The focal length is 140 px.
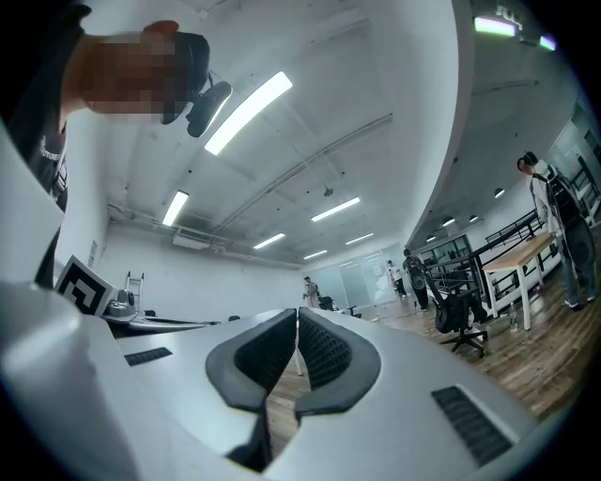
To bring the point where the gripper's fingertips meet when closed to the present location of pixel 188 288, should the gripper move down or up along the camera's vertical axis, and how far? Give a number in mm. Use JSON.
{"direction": "down", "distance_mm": 1382}

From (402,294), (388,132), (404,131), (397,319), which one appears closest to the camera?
(404,131)

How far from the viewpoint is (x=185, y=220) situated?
3.333 m

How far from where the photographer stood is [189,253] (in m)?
3.740

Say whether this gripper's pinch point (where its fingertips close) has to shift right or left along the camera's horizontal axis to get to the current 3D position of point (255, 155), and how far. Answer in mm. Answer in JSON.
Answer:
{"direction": "left", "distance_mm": 742}

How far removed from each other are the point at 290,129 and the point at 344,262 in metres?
5.181

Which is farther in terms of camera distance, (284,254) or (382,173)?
(284,254)

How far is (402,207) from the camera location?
387.6 cm

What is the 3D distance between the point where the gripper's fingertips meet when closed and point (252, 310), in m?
5.608

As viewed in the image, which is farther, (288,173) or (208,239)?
(208,239)

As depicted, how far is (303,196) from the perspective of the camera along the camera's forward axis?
3909 millimetres

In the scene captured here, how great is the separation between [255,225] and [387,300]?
18.700ft

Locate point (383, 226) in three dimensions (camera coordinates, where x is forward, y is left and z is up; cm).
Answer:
(564.0, -373.6, 53.1)

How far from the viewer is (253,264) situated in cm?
565.7

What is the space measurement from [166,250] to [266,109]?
13.949ft

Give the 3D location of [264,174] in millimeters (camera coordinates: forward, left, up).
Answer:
(2689, 684, 1314)

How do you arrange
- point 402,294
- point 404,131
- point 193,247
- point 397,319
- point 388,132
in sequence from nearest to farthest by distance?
1. point 404,131
2. point 388,132
3. point 397,319
4. point 193,247
5. point 402,294

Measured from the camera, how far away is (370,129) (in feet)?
6.435

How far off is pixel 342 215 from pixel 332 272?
8.040 feet

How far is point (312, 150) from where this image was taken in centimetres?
239.1

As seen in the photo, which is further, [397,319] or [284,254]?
[284,254]

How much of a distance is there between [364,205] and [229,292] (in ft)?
18.678

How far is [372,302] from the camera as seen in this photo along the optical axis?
4.894 metres

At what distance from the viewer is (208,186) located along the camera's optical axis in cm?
257.8

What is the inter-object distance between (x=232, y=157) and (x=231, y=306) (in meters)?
4.381

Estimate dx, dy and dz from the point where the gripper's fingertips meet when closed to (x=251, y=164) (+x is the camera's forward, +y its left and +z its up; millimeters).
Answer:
(2302, 871, 1442)

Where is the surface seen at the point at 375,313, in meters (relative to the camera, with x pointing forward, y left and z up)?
(4.136, -2.607, -2.517)
